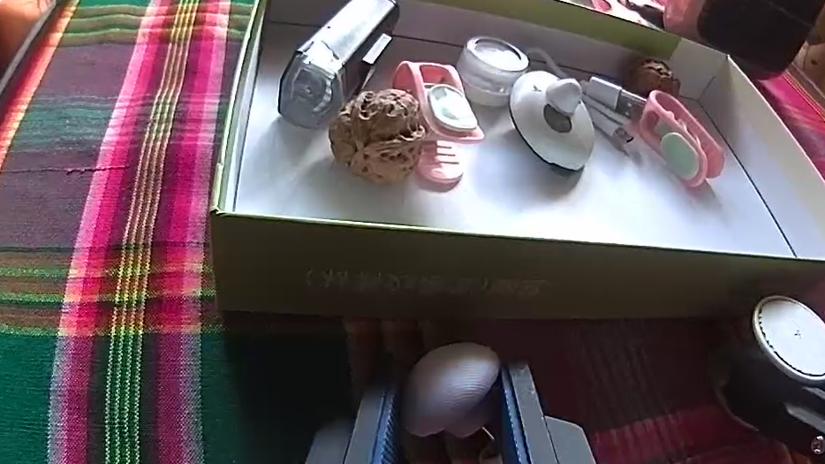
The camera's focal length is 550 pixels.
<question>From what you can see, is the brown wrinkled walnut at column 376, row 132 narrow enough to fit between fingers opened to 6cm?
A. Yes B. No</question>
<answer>A</answer>
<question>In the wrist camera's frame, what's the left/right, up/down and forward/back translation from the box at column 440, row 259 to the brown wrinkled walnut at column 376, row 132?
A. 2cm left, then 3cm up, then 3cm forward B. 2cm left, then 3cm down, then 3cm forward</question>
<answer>A</answer>
